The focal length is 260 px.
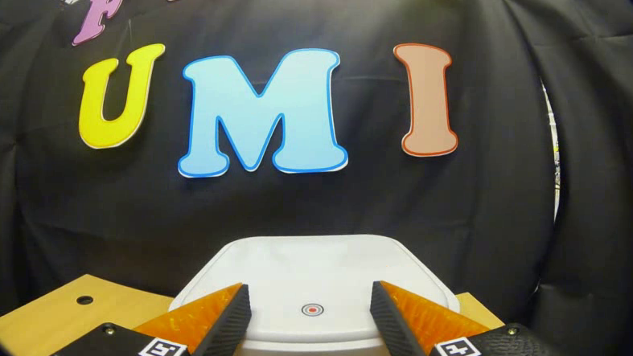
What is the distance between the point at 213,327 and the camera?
0.291 ft

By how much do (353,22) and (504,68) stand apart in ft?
1.35

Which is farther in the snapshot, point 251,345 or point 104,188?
point 104,188

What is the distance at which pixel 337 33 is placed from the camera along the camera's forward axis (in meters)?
0.50

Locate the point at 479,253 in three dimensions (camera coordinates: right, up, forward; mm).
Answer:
(426, -223, 548)

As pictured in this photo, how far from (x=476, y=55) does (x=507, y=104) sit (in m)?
0.17

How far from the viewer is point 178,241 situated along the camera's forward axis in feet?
1.72

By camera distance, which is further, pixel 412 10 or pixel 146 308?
pixel 412 10

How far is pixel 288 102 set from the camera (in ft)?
1.61

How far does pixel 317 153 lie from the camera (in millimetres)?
502

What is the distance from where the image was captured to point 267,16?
1.614 ft

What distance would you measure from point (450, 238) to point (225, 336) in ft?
1.99

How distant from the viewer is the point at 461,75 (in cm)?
52.2

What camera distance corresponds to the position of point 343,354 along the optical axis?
11.7 cm

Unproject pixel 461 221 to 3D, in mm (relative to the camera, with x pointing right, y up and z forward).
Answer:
(359, -122, 560)

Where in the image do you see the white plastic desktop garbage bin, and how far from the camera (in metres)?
[313,331], 0.130 metres

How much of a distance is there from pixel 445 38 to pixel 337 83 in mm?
342

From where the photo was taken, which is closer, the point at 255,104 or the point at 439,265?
the point at 255,104
